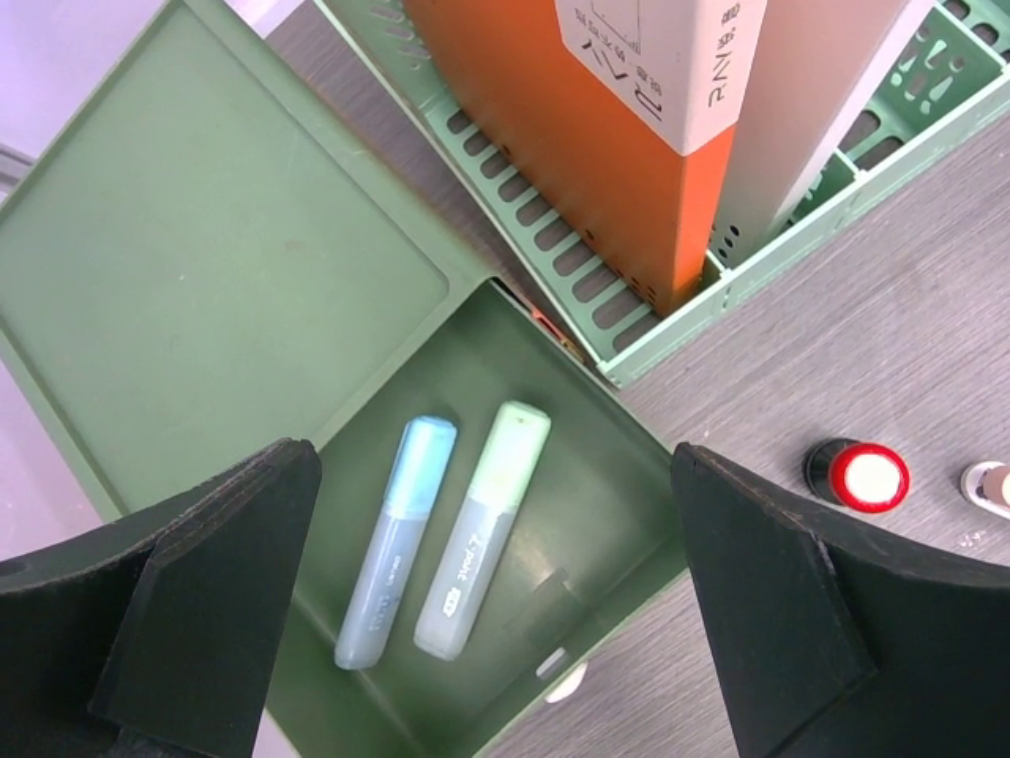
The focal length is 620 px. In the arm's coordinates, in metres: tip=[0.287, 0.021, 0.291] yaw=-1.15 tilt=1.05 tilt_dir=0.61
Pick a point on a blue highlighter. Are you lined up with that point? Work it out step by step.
Blue highlighter: at (426, 442)
Spot straight below the gripper: (585, 464)
Gap right in the picture ≈ -0.066 m
Gap up in the picture ≈ 0.009 m
Picture right, in the arm's axes = (cos(yaw), sin(yaw)) = (cos(-1.15), sin(-1.15)) = (0.408, -0.913)
Picture up, in the arm's axes = (-sin(yaw), cos(yaw)) = (0.913, 0.408)
Move = gap right · picture right + gap up · picture up = -0.066 · (0.408, -0.913) + 0.009 · (0.913, 0.408) = (-0.019, 0.064) m
Goal = tip + move = (0.287, 0.021) + (-0.019, 0.064) = (0.268, 0.085) m
Distance to move = √((-0.019)² + 0.064²) = 0.067 m
Lined up (within 0.02 m)? 0.067 ≥ 0.02, so no
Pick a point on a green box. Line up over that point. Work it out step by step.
Green box: at (226, 283)
Spot straight below the gripper: (585, 464)
Gap right in the picture ≈ -0.132 m
Gap up in the picture ≈ 0.071 m
Picture right, in the arm's axes = (cos(yaw), sin(yaw)) = (cos(-1.15), sin(-1.15)) = (0.408, -0.913)
Picture up, in the arm's axes = (-sin(yaw), cos(yaw)) = (0.913, 0.408)
Move = gap right · picture right + gap up · picture up = -0.132 · (0.408, -0.913) + 0.071 · (0.913, 0.408) = (0.011, 0.149) m
Goal = tip + move = (0.287, 0.021) + (0.011, 0.149) = (0.298, 0.170) m
Distance to move = √(0.011² + 0.149²) = 0.149 m
Lined up already (within 0.02 m)? 0.149 ≥ 0.02, so no
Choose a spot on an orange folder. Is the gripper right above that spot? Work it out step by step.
Orange folder: at (611, 98)
Spot straight below the gripper: (585, 464)
Gap right in the picture ≈ 0.024 m
Gap up in the picture ≈ 0.122 m
Picture right, in the arm's axes = (cos(yaw), sin(yaw)) = (cos(-1.15), sin(-1.15)) = (0.408, -0.913)
Picture up, in the arm's axes = (-sin(yaw), cos(yaw)) = (0.913, 0.408)
Move = gap right · picture right + gap up · picture up = 0.024 · (0.408, -0.913) + 0.122 · (0.913, 0.408) = (0.121, 0.028) m
Goal = tip + move = (0.287, 0.021) + (0.121, 0.028) = (0.408, 0.049) m
Distance to move = √(0.121² + 0.028²) = 0.124 m
Lined up (within 0.02 m)? 0.124 ≥ 0.02, so no
